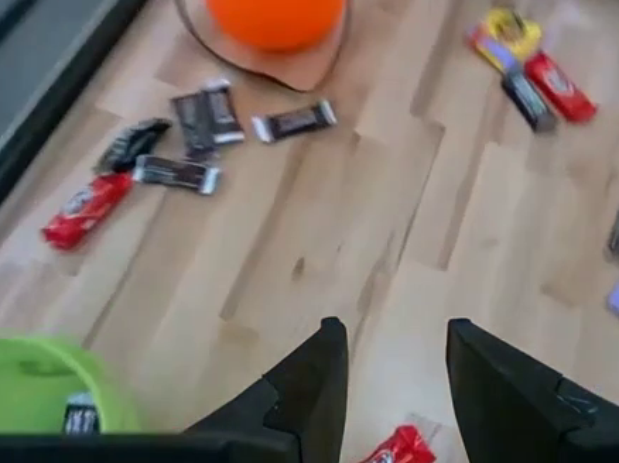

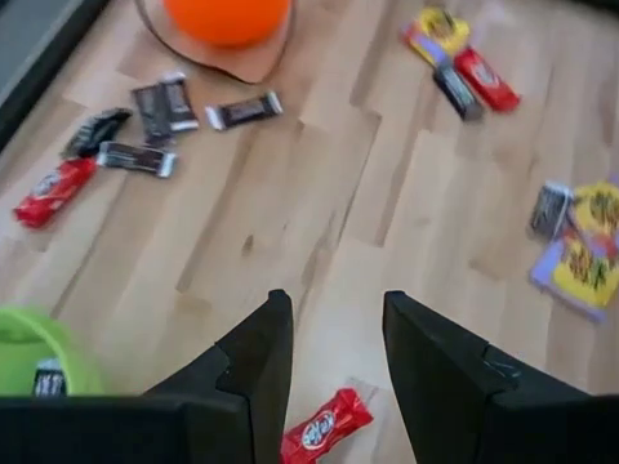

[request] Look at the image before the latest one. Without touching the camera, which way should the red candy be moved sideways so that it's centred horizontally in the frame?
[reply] right
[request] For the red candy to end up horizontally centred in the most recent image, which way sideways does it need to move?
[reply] right
